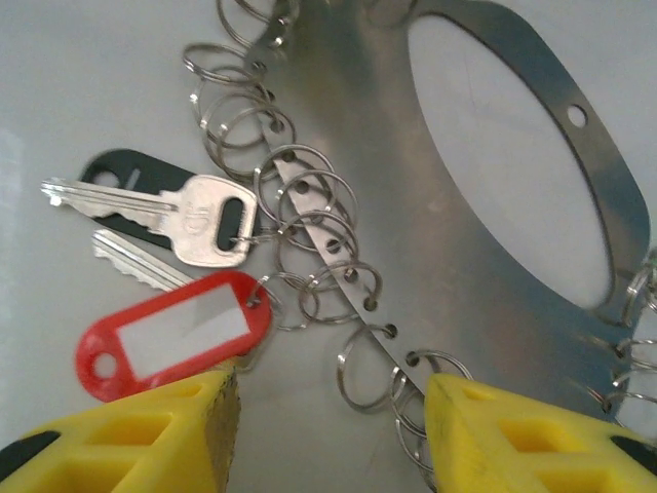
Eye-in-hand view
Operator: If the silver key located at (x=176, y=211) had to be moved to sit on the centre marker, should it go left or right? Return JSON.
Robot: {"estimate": "right"}
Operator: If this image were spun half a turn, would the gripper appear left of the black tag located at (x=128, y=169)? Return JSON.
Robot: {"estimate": "yes"}
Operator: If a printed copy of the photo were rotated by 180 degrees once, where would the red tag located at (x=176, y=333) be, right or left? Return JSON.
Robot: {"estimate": "right"}
